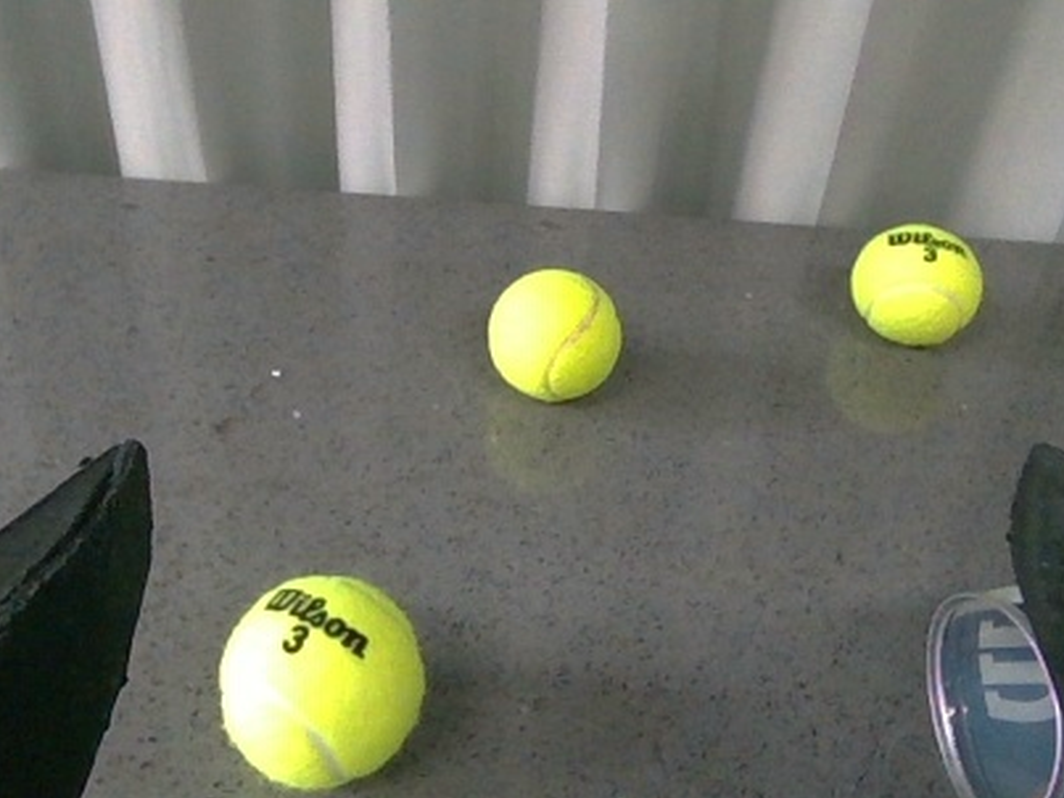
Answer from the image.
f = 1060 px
What width must the gripper clear to close on the tennis ball near (323, 672)?
Answer: about 6.6 cm
what is distance of the tennis ball near (323, 672) to the camera
Answer: about 33.0 cm
